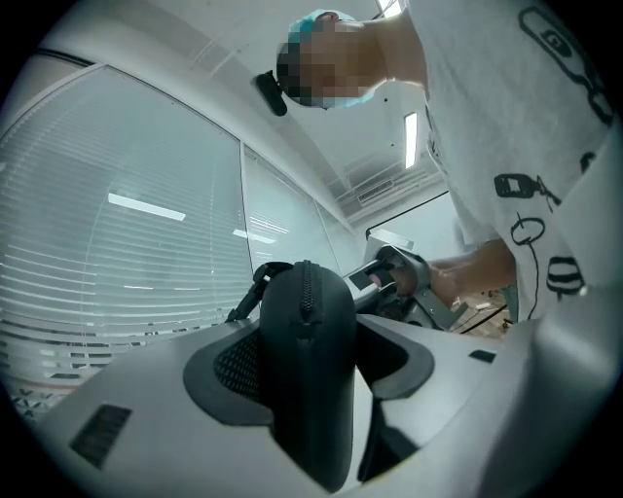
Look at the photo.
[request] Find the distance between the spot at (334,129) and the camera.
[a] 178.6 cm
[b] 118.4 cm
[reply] [a]
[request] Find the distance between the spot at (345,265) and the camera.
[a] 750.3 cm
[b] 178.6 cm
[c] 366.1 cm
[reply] [b]
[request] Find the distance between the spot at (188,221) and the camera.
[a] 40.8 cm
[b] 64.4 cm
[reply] [a]
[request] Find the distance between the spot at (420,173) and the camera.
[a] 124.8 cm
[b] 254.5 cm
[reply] [b]
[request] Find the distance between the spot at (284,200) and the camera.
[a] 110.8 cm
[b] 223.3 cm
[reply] [a]
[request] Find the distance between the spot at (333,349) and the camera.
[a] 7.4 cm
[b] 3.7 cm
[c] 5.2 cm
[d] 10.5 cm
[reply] [a]
